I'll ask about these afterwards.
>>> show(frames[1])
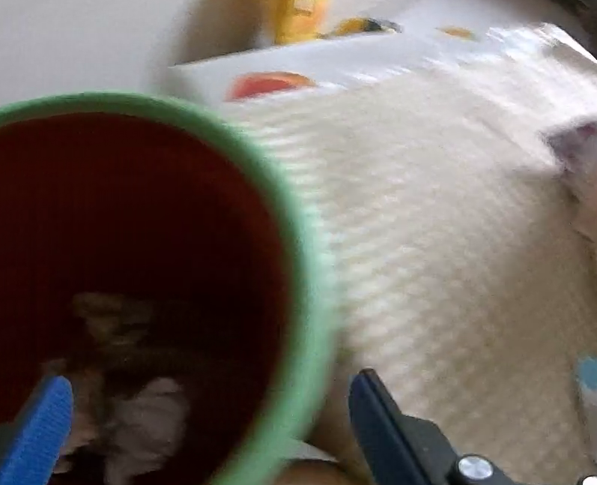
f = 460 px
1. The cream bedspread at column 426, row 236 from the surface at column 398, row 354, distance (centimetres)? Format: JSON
{"value_cm": 7.6}
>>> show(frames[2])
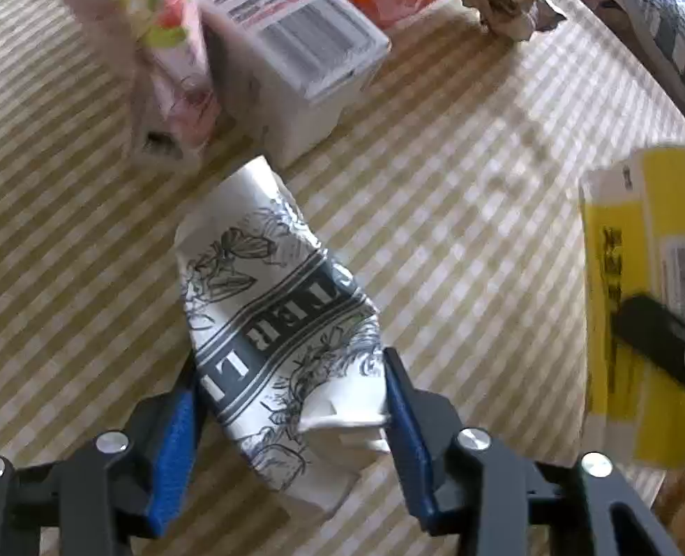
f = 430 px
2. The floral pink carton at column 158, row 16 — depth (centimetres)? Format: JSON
{"value_cm": 7.9}
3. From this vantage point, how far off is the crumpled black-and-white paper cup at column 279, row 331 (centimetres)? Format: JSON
{"value_cm": 10.6}
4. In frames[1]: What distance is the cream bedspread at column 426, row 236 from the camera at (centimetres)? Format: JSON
{"value_cm": 25.4}
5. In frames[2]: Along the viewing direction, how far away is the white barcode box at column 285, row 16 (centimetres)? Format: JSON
{"value_cm": 10.7}
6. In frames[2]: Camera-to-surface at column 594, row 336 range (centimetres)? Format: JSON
{"value_cm": 13.8}
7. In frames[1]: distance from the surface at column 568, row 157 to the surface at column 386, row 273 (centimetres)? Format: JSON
{"value_cm": 19.2}
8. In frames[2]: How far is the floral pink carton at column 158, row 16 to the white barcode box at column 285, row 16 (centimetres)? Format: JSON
{"value_cm": 4.1}
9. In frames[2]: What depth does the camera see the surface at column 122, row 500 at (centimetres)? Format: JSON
{"value_cm": 6.3}
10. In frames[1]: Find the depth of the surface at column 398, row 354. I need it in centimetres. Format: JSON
{"value_cm": 20.8}
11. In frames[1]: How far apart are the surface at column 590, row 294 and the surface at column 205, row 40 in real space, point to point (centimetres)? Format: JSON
{"value_cm": 60.3}
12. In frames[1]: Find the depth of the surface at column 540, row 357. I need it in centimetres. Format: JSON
{"value_cm": 22.7}
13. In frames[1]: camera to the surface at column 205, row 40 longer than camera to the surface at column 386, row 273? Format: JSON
{"value": true}
